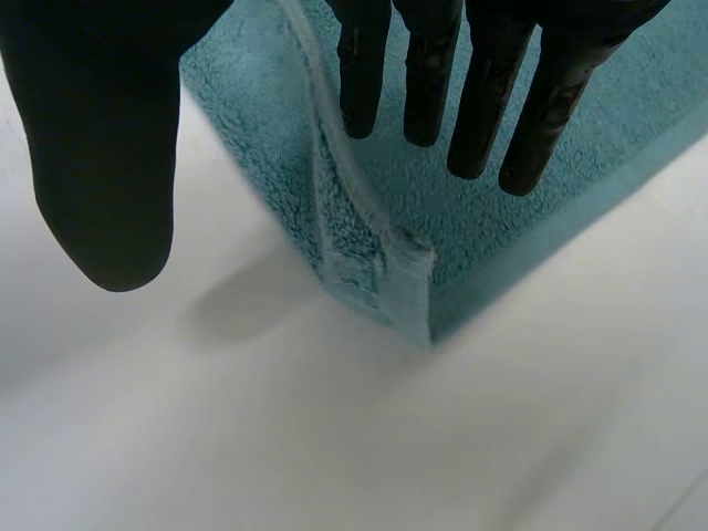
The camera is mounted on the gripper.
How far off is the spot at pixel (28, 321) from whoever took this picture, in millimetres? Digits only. 170
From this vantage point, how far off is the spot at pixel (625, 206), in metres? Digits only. 0.21
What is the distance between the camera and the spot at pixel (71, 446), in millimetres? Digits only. 162
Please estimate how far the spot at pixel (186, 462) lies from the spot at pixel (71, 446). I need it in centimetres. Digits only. 4
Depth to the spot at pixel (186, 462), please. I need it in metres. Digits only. 0.16
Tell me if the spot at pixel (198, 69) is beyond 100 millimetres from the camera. Yes.
